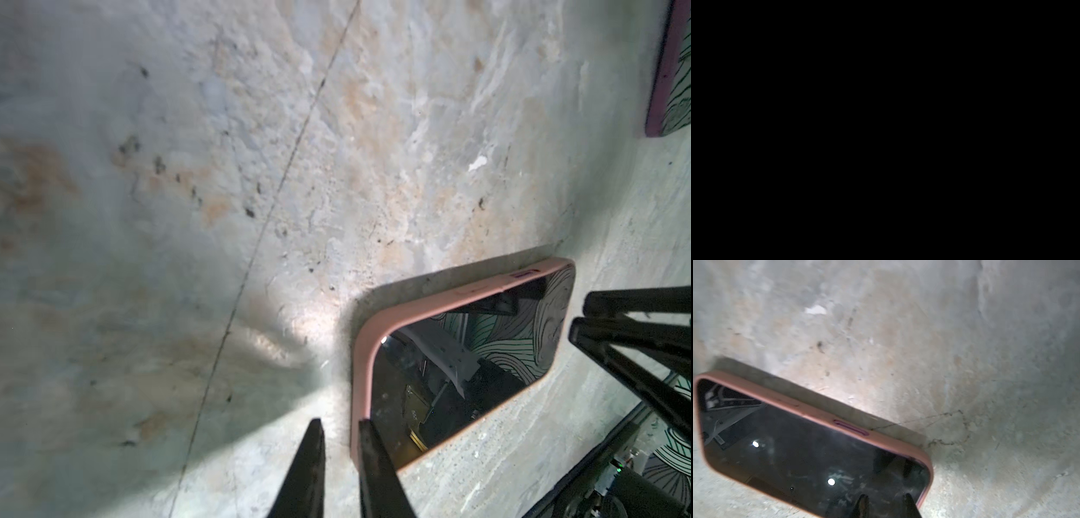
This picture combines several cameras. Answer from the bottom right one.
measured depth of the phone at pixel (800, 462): 11.6 cm.
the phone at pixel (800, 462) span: 15.1 cm.
